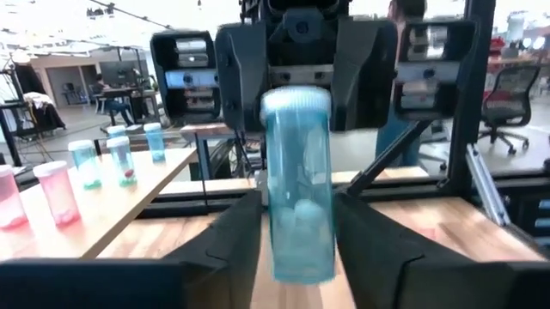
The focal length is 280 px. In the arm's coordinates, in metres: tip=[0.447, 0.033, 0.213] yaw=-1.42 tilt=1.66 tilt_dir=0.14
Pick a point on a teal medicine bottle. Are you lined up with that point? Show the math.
Teal medicine bottle: pixel (296, 154)
Going straight down, the gripper lands at: (302, 205)
Offset right in the image ≈ -0.001 m
Offset up in the image ≈ -0.007 m, after correcting for the viewing angle (in raw pixels, the point is above the landing spot)
Image right, in the arm's axes = (cos(yaw), sin(yaw)) = (cos(-1.42), sin(-1.42)) = (0.150, -0.989)
Image up, in the arm's axes = (-sin(yaw), cos(yaw)) = (0.989, 0.150)
Move = offset right × image right + offset up × image up = -0.001 × (0.150, -0.989) + (-0.007) × (0.989, 0.150) = (-0.007, 0.000) m
New position = tip + move = (0.447, 0.033) + (-0.007, 0.000) = (0.440, 0.033) m
Length of the move = √((-0.007)² + 0.000²) = 0.007 m
Lined up (within 0.02 m)? 0.007 < 0.02, so yes
